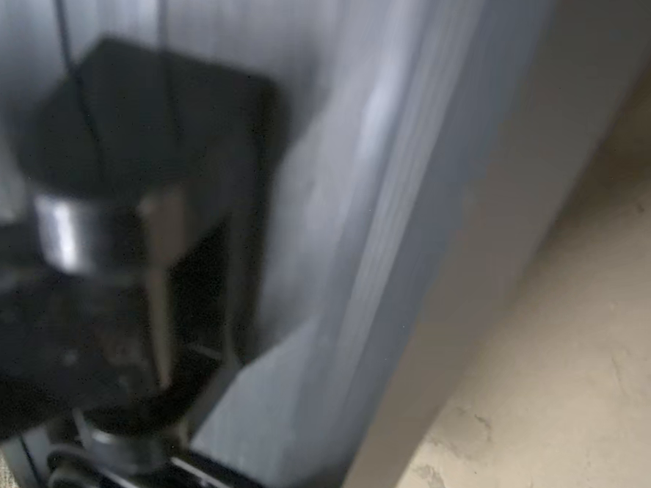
Comparing pixel (612,346) and pixel (278,34), the smaller distance from the camera belongs to pixel (278,34).
The range from the camera to pixel (542,416) is twenty-one centimetres.
The distance between the lens and pixel (492,433) is twenty-four centimetres.
